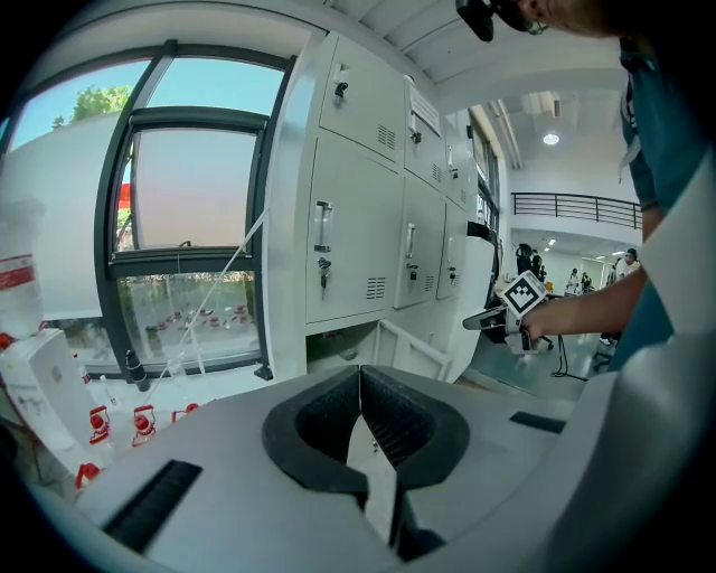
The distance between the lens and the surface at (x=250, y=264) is 35.1 inches.
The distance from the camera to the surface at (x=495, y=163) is 152.9 inches.
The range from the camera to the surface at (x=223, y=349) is 35.8 inches.
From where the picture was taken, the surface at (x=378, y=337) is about 21.7 inches away.
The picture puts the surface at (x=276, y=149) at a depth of 23.3 inches.
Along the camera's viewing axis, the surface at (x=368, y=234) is 17.4 inches out.
